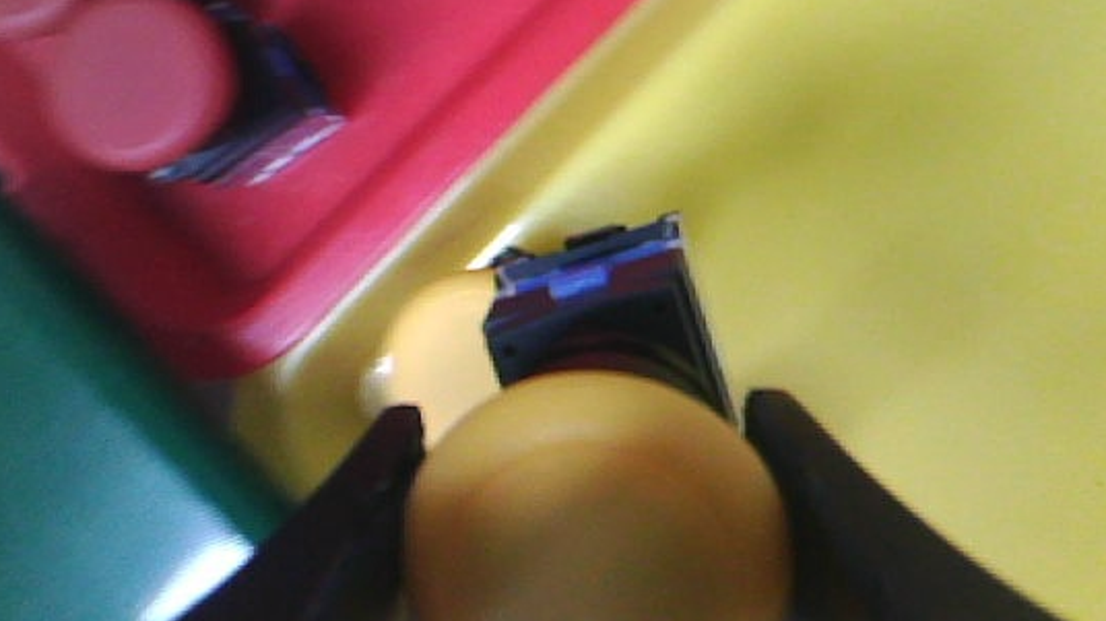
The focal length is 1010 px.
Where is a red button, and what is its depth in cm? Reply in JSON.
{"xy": [141, 79], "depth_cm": 21.4}
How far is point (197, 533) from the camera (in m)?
0.218
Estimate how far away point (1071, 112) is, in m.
0.274
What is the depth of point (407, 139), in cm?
28.6
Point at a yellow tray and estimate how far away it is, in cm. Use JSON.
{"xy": [929, 95], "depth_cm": 27.7}
